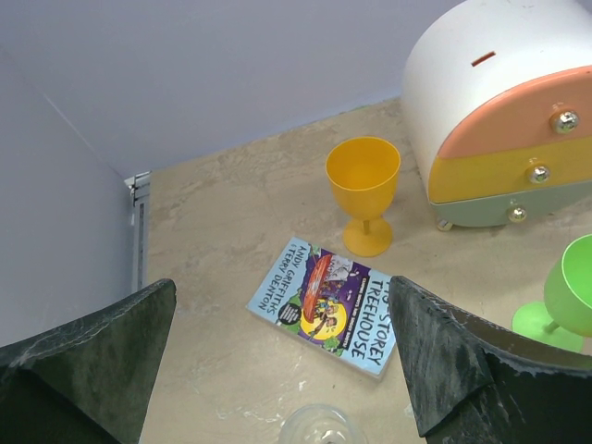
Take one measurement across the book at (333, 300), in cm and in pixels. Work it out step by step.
Actual span ≈ 12.9 cm
Opposite edges: (311, 345), (354, 262)
Span in the image = √((354 − 311)² + (345 − 262)²) = 93 px
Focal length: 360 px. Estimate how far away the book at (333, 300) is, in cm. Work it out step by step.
Depth = focal length × actual span / span in the image = 360 × 12.9 / 93 = 49.9 cm
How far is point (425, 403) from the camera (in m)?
0.107
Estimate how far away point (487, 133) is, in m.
0.355
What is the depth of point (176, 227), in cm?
63.4
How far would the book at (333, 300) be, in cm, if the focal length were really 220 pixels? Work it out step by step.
Depth = focal length × actual span / span in the image = 220 × 12.9 / 93 = 30.5 cm
